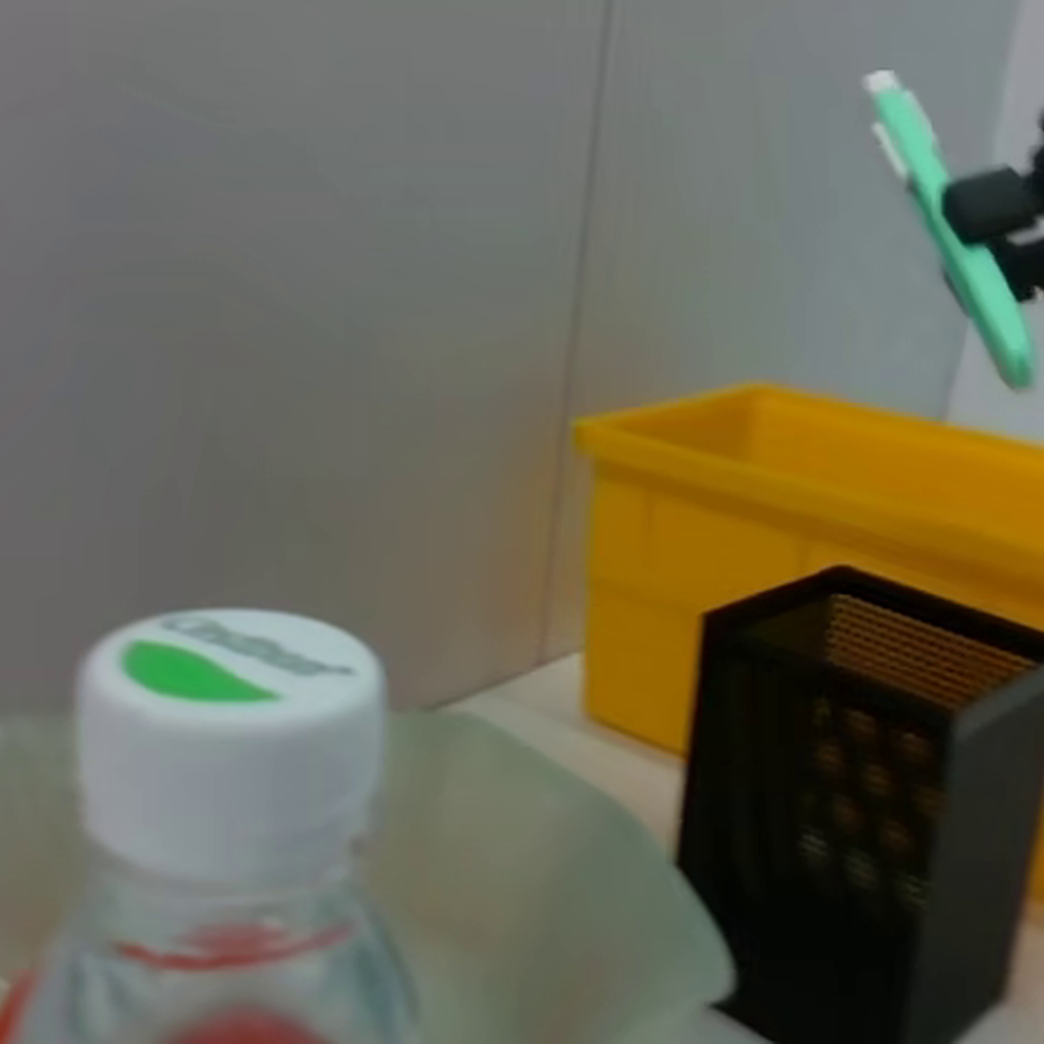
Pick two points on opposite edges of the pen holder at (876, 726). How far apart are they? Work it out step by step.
Actual size ≈ 9.3 cm
Opposite edges: (690, 781), (1032, 850)
Size in the image = sqrt((1032 - 690)^2 + (850 - 781)^2) = 349 px
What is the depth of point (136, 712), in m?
0.139
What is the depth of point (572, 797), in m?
0.390
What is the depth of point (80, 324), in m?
0.388
